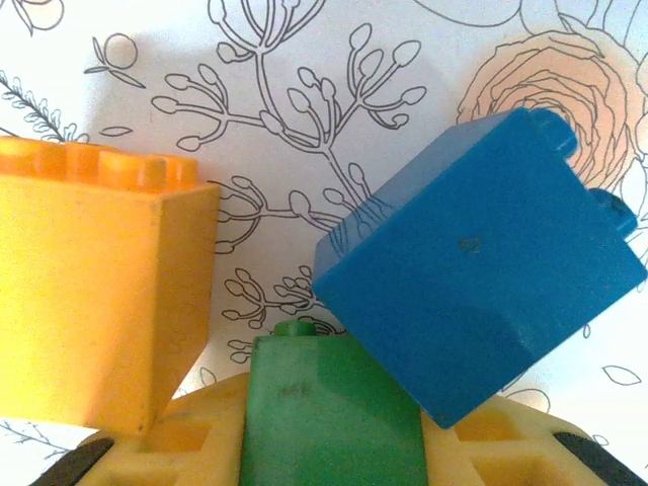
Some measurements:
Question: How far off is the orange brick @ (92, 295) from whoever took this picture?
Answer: 5.7 centimeters

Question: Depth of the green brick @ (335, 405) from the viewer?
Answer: 7.0 centimeters

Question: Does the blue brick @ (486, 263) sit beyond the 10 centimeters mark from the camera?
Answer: nope

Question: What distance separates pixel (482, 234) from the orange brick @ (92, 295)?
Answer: 5.7 centimeters

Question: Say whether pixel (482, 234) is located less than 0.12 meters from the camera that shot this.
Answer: yep

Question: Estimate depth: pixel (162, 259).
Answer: 5.9 centimeters

